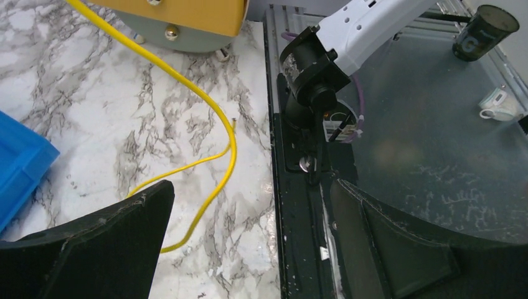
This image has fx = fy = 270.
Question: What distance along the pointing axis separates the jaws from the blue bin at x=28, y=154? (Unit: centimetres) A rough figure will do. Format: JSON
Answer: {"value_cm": 11}

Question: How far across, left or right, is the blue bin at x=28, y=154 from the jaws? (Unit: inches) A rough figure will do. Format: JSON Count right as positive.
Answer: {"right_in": -10}

